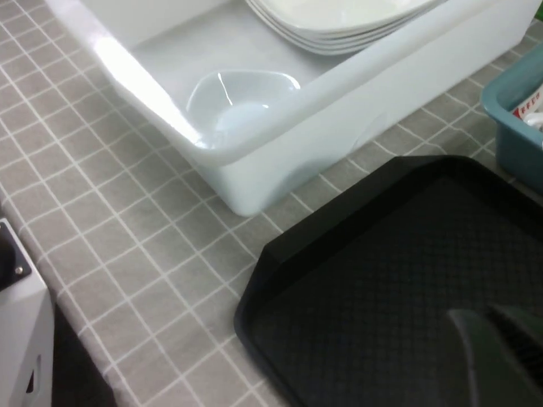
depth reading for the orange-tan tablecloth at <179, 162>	not found
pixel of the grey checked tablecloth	<147, 225>
